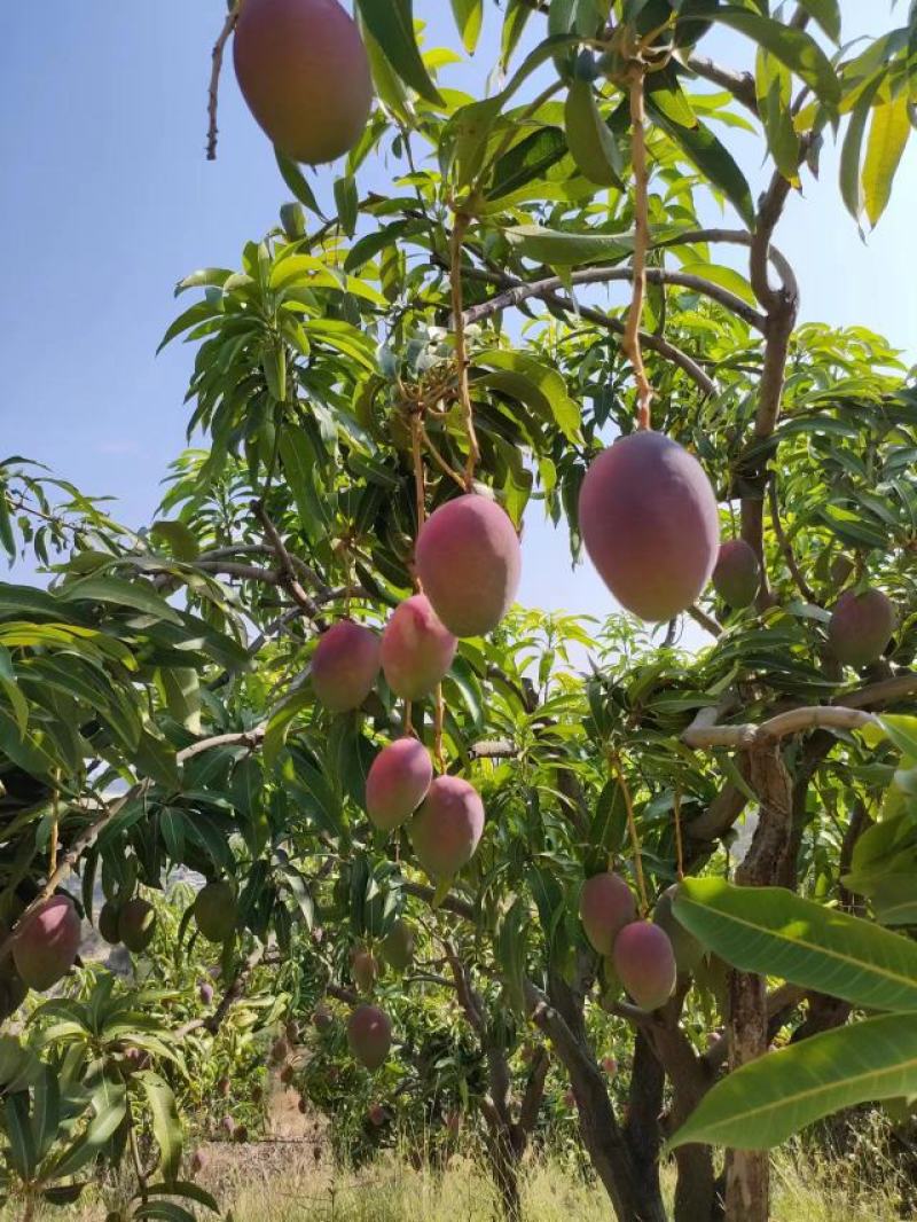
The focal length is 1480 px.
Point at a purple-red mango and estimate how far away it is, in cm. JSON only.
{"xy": [651, 524], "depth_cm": 95.7}
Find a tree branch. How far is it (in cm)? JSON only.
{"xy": [611, 277], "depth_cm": 171.9}
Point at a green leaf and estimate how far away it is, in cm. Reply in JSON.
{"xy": [855, 150], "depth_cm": 124.2}
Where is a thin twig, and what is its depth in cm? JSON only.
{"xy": [639, 248], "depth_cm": 88.7}
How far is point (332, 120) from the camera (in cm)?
89.5
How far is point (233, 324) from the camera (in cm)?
186.3
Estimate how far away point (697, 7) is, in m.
0.962
